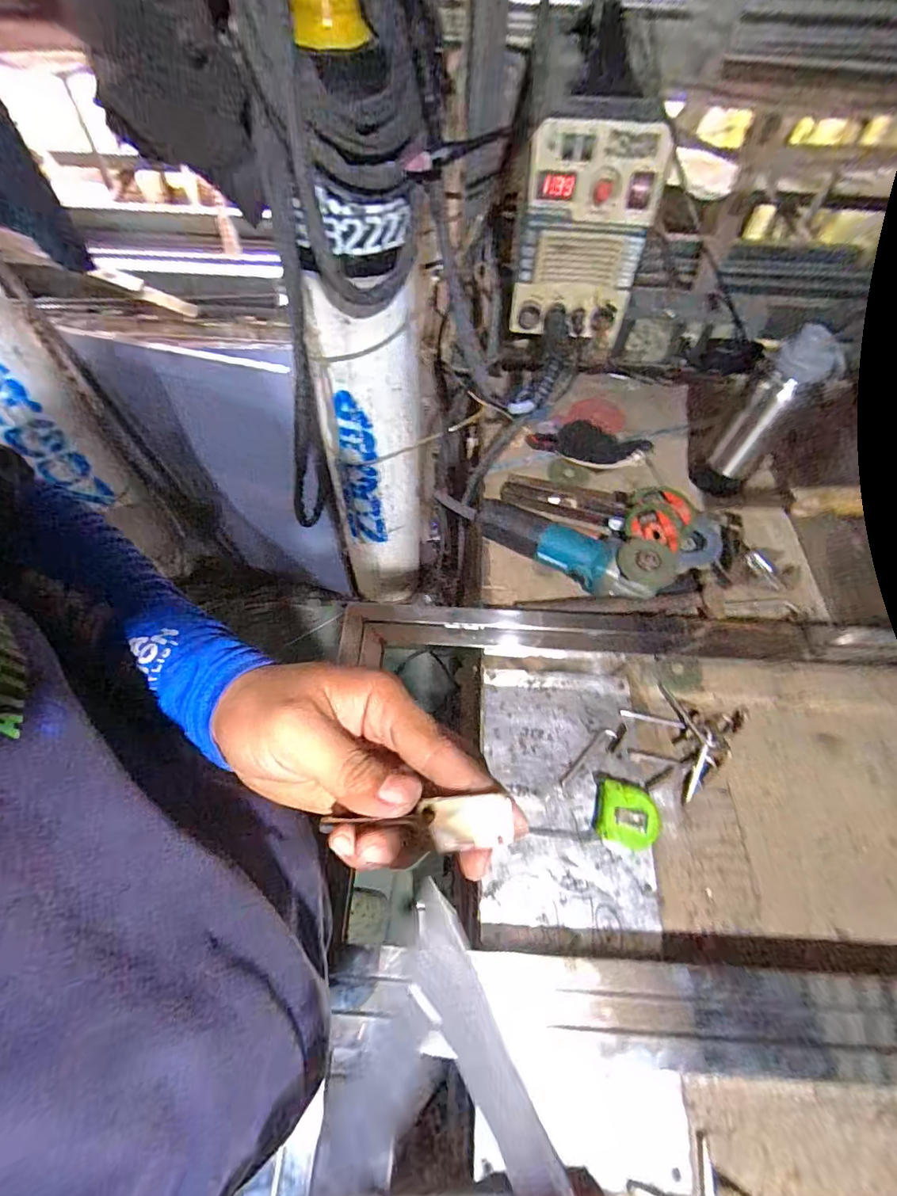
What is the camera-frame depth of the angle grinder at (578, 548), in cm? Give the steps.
Edge pixels: (480, 528), (655, 590)
True size across the line of sight ~ 25.8 cm
Apparent size = sqrt((655 - 480)**2 + (590 - 528)**2) = 186 px
Focal length ~ 490 px
Depth = focal length * true size / apparent size = 490 * 25.8 / 186 = 68.0 cm
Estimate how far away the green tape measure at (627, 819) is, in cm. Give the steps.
Edge pixels: (628, 782), (628, 850)
True size across the line of sight ~ 7.6 cm
Apparent size = 850 - 782 = 68 px
Depth = focal length * true size / apparent size = 490 * 7.6 / 68 = 54.8 cm
